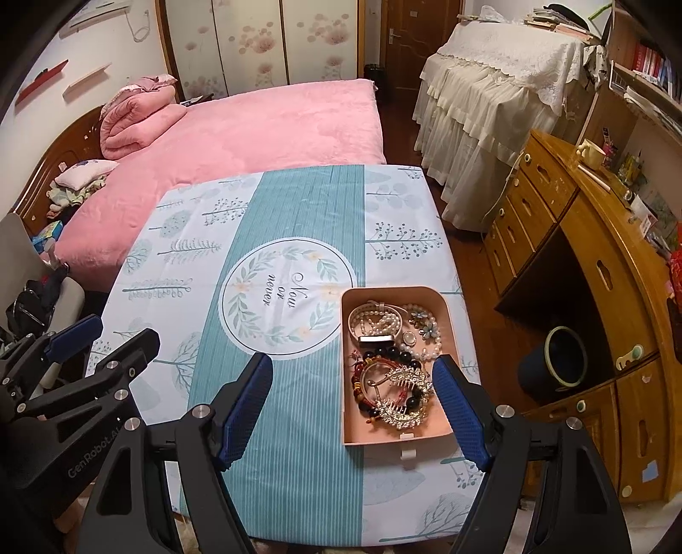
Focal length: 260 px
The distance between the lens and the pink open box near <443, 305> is 32 cm.
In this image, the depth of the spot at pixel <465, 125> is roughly 100 cm.
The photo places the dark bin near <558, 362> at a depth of 78 cm.
